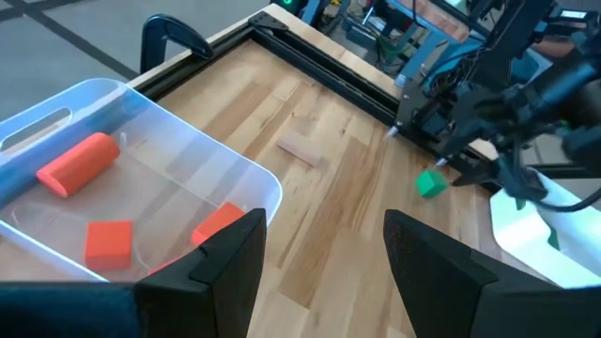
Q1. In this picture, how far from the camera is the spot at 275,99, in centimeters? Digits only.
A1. 47.5

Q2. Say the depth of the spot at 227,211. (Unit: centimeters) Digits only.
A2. 29.9

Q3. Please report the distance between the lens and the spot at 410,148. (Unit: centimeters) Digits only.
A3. 54.8

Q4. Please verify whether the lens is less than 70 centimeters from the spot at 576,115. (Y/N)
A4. Y.

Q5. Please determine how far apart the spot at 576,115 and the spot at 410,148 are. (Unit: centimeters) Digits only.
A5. 25.5

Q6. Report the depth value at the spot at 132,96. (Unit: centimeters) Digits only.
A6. 28.0

